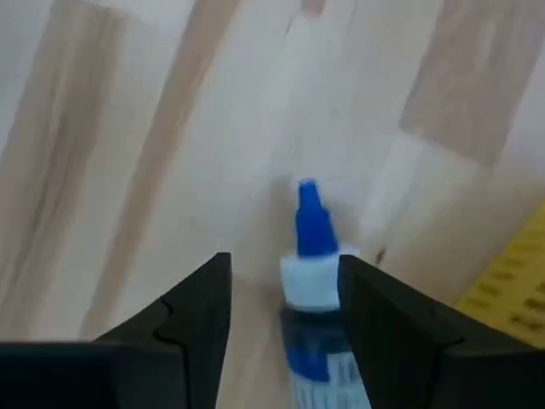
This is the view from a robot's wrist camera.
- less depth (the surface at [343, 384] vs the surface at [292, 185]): surface at [343, 384]
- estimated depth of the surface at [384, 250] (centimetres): 15
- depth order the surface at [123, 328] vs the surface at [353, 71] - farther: surface at [353, 71]
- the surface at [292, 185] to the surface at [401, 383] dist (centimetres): 8
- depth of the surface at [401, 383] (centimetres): 7
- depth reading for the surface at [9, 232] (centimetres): 12
